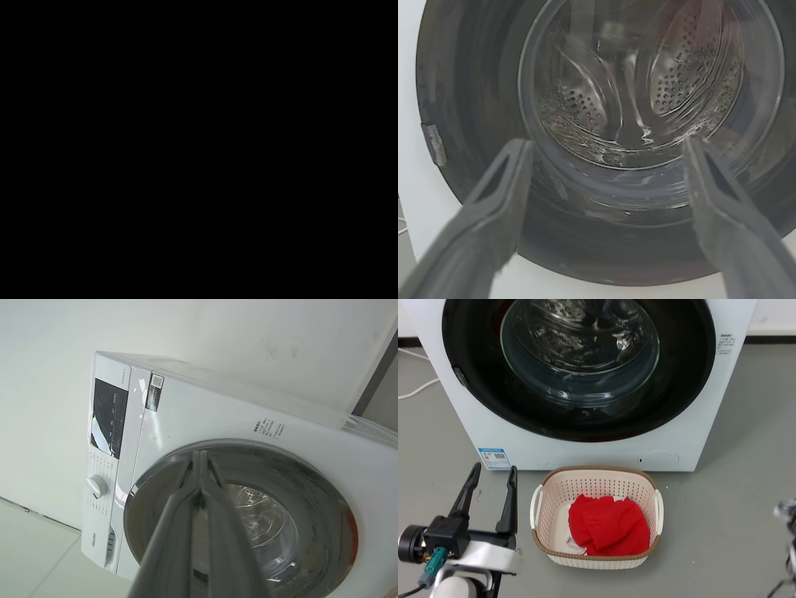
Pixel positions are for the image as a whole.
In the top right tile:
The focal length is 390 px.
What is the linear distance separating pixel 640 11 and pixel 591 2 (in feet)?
0.193

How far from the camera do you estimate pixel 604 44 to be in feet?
1.479

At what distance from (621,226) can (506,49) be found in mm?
252

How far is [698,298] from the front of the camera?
0.580m

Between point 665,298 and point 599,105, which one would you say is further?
point 665,298

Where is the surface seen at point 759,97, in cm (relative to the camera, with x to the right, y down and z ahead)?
(20.5, -6.5, 47.4)

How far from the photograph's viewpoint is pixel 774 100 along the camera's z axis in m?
0.453

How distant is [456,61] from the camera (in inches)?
15.10

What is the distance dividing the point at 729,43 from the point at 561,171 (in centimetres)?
26.0

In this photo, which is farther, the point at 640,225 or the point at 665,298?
the point at 665,298

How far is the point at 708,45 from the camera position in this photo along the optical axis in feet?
1.505

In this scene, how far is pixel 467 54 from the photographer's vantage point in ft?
1.264

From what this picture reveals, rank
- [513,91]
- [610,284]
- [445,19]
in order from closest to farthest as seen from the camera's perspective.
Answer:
[445,19] → [513,91] → [610,284]

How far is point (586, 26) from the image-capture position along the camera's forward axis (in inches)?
17.04

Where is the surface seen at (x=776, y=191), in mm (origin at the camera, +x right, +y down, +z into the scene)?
(220, 52, 465)

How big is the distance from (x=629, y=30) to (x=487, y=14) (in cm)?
16.2

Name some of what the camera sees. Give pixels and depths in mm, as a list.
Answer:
- door (649,65): 473 mm

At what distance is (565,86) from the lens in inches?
18.49
